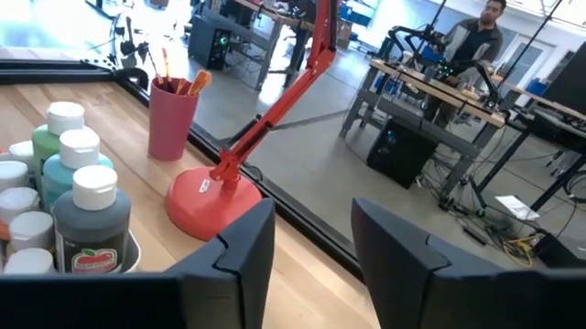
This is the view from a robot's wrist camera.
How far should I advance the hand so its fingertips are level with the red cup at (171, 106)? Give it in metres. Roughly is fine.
0.37m
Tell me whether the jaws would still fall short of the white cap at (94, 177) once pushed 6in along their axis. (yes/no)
no
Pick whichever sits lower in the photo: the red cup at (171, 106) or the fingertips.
the fingertips
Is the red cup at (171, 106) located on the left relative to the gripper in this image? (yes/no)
yes
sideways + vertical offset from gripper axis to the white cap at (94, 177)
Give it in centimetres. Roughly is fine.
left by 15cm, down by 3cm
